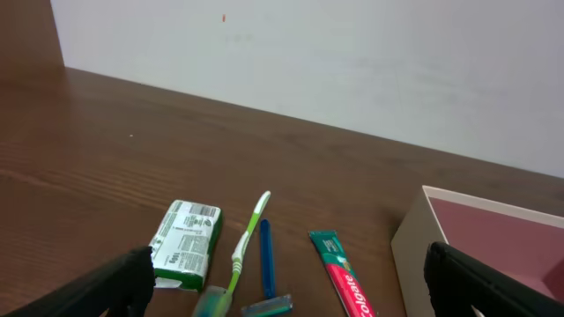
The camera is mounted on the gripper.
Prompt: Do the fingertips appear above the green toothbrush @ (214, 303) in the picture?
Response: Yes.

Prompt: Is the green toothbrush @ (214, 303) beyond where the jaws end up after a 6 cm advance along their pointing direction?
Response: Yes.

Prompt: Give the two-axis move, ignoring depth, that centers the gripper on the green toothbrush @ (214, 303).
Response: Left: 5.7 cm, then down: 14.0 cm.

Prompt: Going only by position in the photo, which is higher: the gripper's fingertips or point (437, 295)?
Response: The gripper's fingertips.

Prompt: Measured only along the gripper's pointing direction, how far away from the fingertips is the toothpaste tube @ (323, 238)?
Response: 18.5 cm.

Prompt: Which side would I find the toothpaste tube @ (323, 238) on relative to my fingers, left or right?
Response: Right.

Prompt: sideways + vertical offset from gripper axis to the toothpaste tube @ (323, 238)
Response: Right: 4.6 cm, then down: 15.5 cm.

